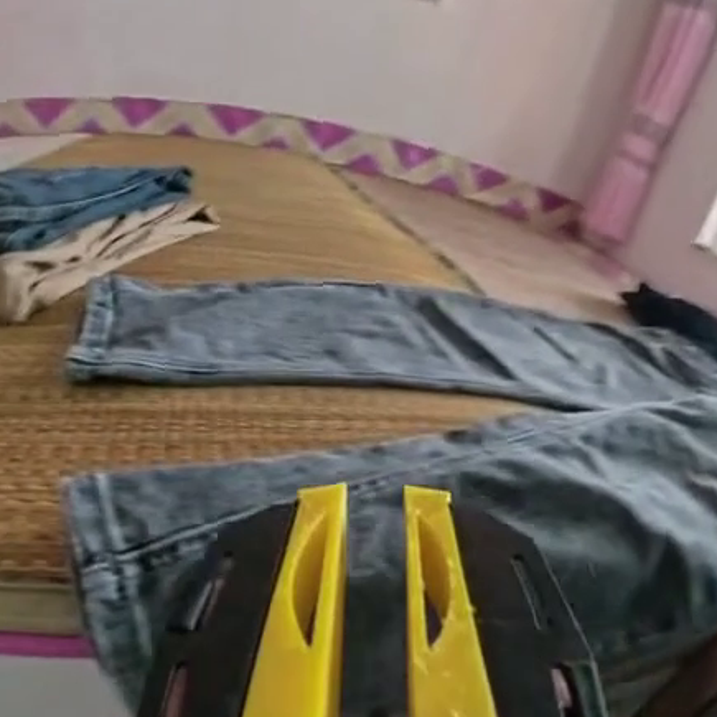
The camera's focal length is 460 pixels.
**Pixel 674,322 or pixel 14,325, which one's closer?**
pixel 14,325

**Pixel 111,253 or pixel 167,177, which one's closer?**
pixel 111,253

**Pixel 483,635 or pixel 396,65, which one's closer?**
pixel 483,635

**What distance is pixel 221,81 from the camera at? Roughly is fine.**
around 1913 millimeters

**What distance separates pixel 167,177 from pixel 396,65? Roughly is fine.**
around 1872 millimeters

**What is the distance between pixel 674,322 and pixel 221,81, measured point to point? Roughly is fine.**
around 1996 millimeters

